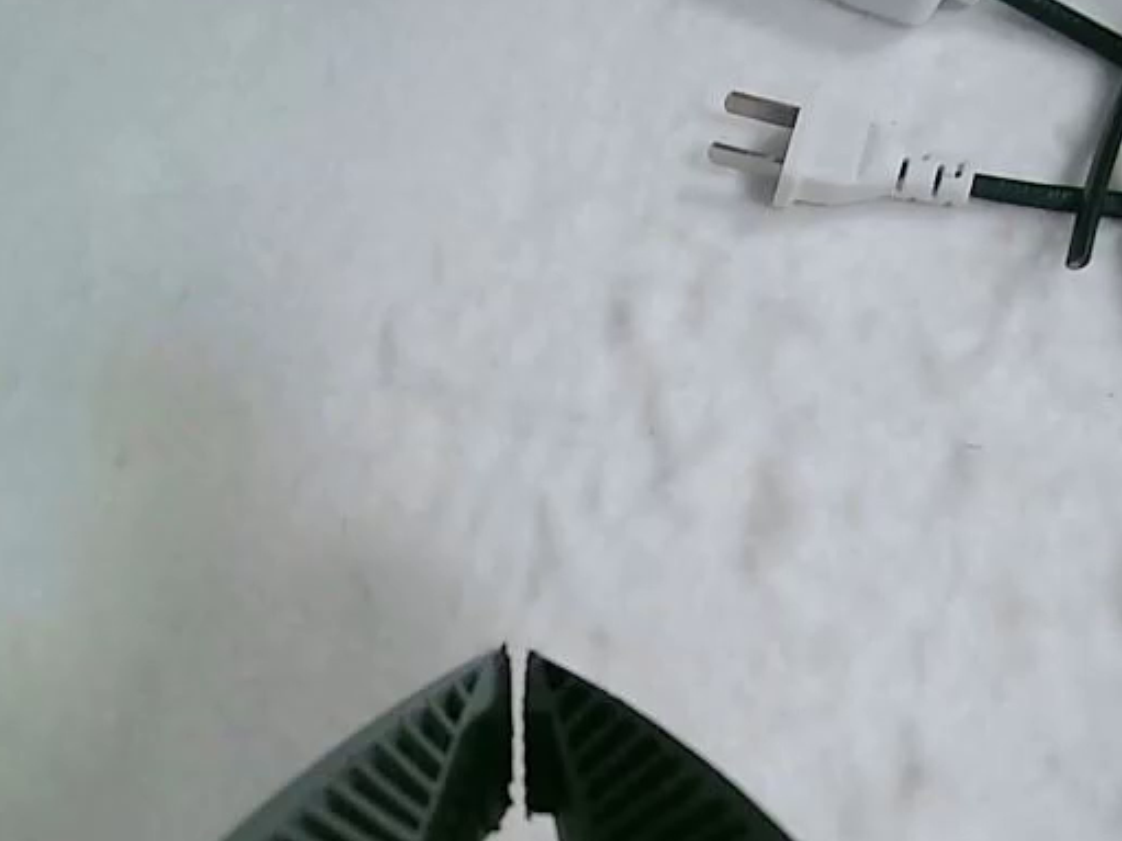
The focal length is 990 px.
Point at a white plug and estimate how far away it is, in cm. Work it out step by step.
Pixel: (835, 157)
Endpoints: (712, 146), (968, 164)
Size in pixels = √((968 − 712)² + (164 − 146)²) = 257 px
Actual size ≈ 5.1 cm
Depth = focal length × actual size ÷ size in pixels = 990 × 5.1 ÷ 257 = 19.6 cm
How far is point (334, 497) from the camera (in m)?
0.205
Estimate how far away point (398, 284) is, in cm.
21.8
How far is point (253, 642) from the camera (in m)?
0.198
